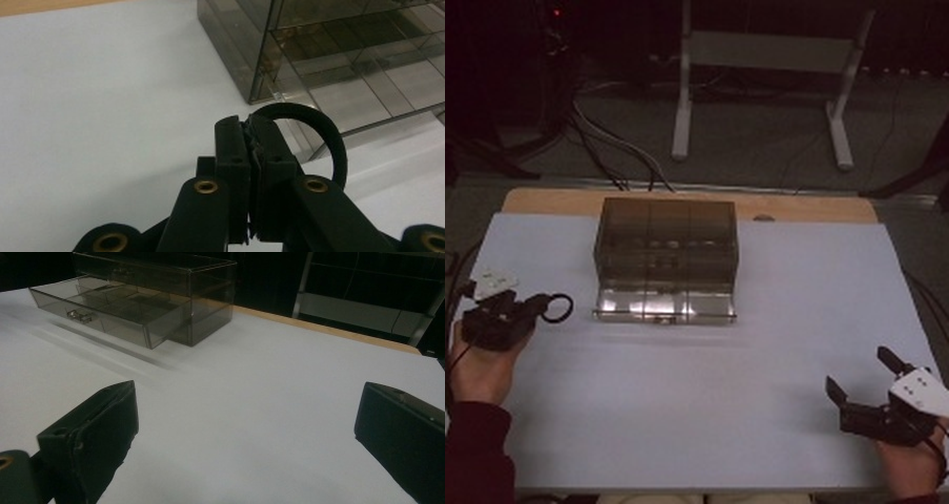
Please identify which of the point at column 68, row 186 and the point at column 427, row 48 is nearest the camera. The point at column 68, row 186.
The point at column 76, row 207 — depth? Round it. 18 centimeters.
depth of the point at column 308, row 16
Round it. 19 centimeters.
Depth of the point at column 424, row 122 from the viewer? Round it. 25 centimeters.
